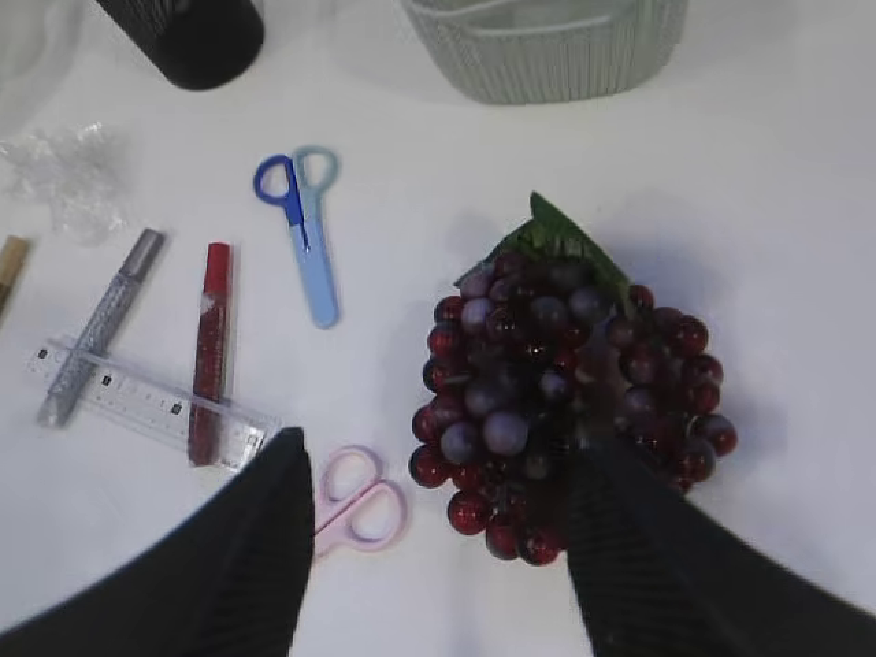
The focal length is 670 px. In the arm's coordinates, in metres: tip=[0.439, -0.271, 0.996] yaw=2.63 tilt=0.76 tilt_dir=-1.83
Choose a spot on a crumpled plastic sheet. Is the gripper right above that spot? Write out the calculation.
Crumpled plastic sheet: at (66, 174)
Where the gripper would land: (520, 484)
Error right in the picture: about -0.306 m
Error up in the picture: about 0.215 m
Picture right, in the arm's axes = (cos(yaw), sin(yaw)) = (cos(2.63), sin(2.63)) = (-0.872, 0.490)
Picture up, in the arm's axes = (-sin(yaw), cos(yaw)) = (-0.490, -0.872)
Move = error right * picture right + error up * picture up = -0.306 * (-0.872, 0.490) + 0.215 * (-0.490, -0.872) = (0.161, -0.337) m
New position = tip + move = (0.439, -0.271) + (0.161, -0.337) = (0.600, -0.608) m
Length of the move = sqrt(0.161^2 + (-0.337)^2) = 0.373 m
Lined up (within 0.02 m)? 0.373 >= 0.02, so no
